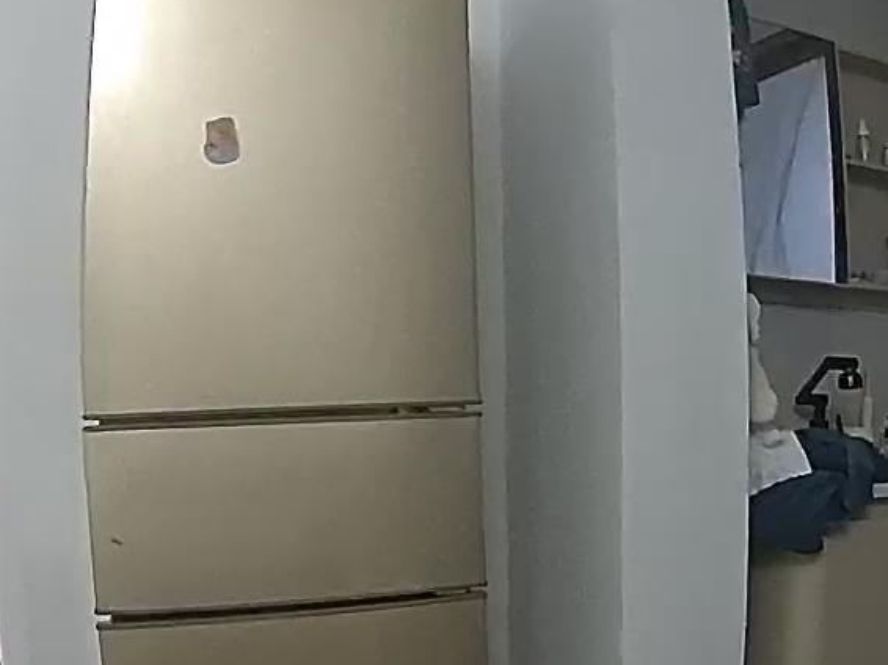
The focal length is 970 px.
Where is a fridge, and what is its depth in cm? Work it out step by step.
Location: (280, 176)
Edges: (83, 332), (475, 320)
Size in pixels = sqrt((475 - 83)^2 + (332 - 320)^2) = 392 px
Physical size ≈ 51.5 cm
Distance = focal length * physical size / size in pixels = 970 * 51.5 / 392 = 127.4 cm
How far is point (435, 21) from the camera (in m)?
1.253
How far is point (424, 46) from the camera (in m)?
1.249
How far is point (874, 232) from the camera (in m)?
2.175
